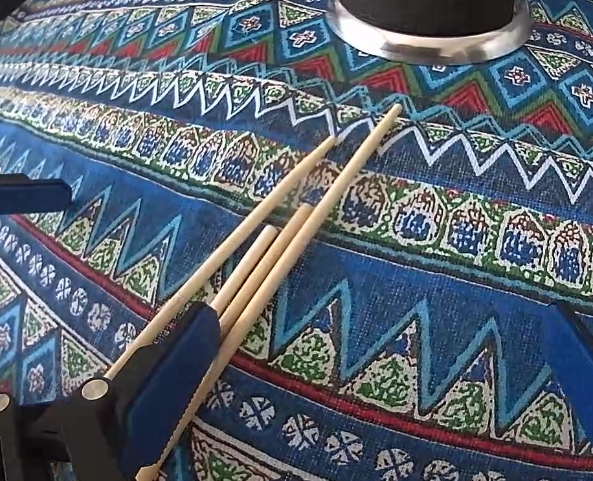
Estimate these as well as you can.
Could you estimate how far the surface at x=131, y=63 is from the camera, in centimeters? 22.0
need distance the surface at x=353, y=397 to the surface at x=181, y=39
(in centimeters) 22.2
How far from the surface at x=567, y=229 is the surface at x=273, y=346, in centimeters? 10.6
